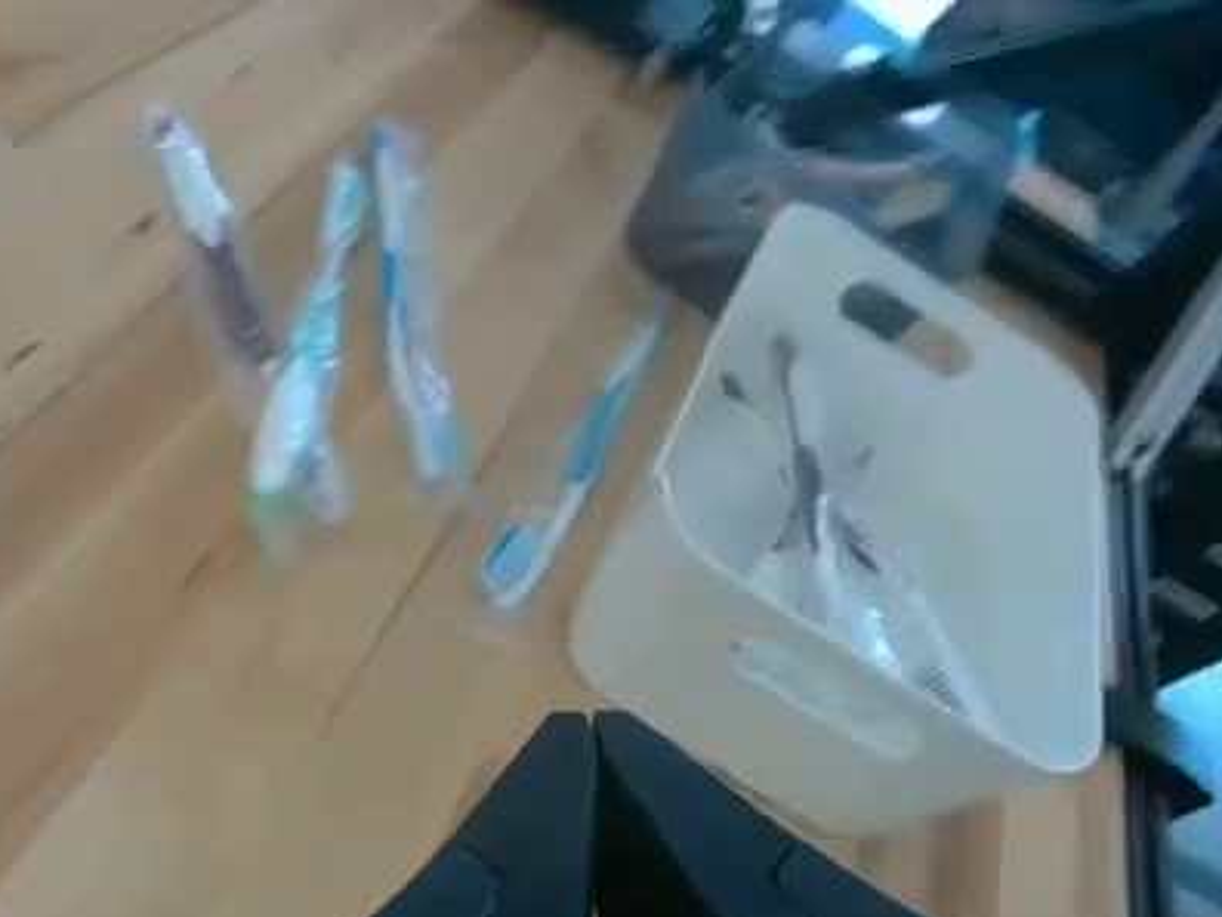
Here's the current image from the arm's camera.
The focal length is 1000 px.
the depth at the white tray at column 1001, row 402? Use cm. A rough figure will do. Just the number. 39
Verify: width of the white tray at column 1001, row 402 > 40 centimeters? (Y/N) N
